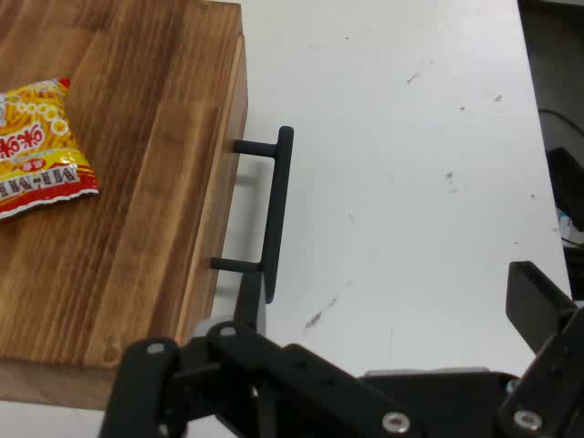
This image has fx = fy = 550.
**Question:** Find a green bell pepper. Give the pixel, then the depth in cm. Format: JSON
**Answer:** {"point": null, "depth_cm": null}

**Question:** Give the pixel coordinates of the packet. Format: JSON
**Answer:** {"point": [37, 151]}

**Question:** Relative to the camera, is the spot at <443, 411> farther off than the spot at <72, 315>? Format: JSON
**Answer:** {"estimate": false}

**Question:** Point to a handle. Format: JSON
**Answer:** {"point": [276, 212]}

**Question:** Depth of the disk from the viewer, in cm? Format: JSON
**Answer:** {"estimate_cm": null}

